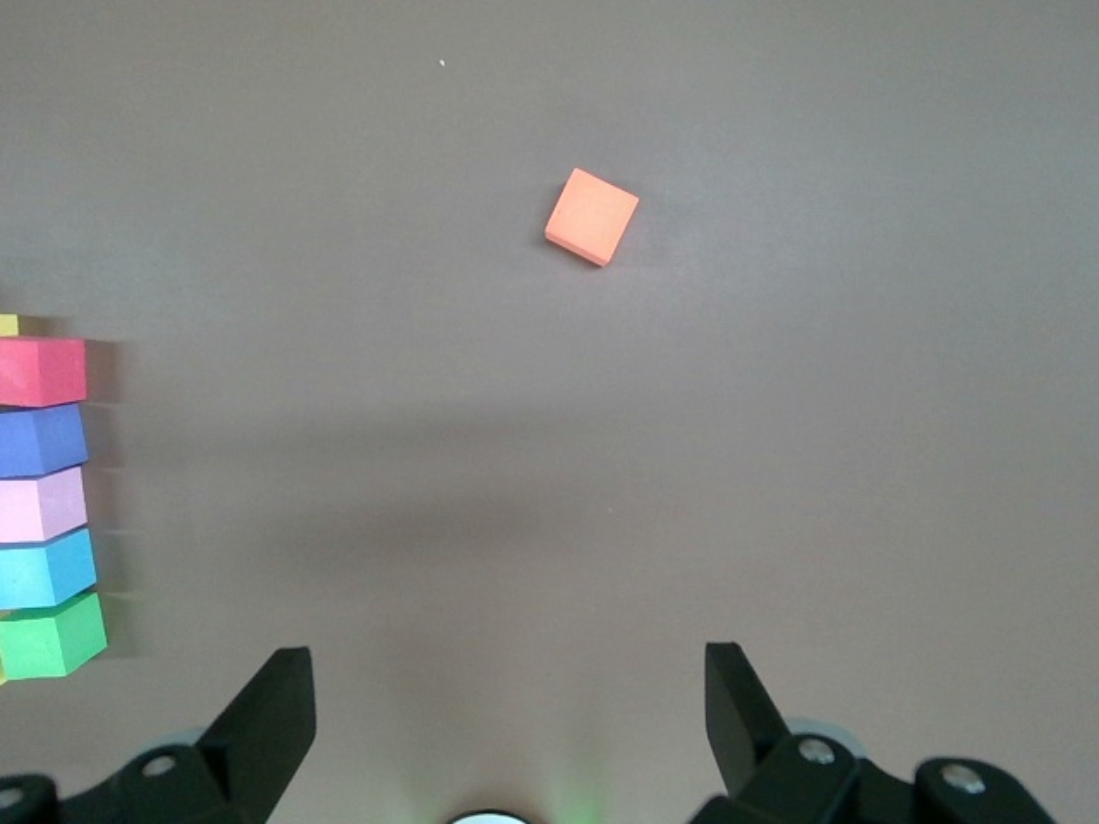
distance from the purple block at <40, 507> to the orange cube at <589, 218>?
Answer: The direct distance between the purple block at <40, 507> and the orange cube at <589, 218> works out to 57.5cm.
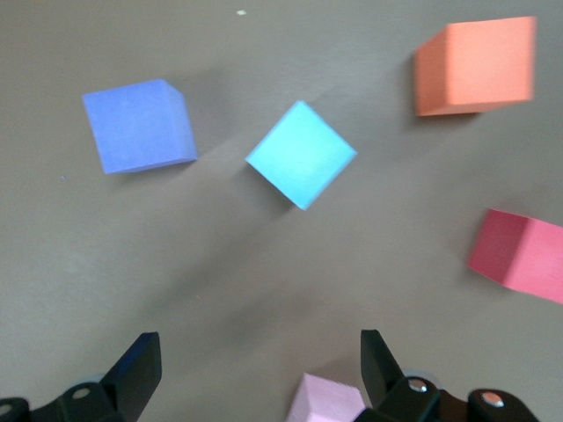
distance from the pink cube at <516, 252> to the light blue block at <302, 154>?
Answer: The direct distance between the pink cube at <516, 252> and the light blue block at <302, 154> works out to 19.8cm.
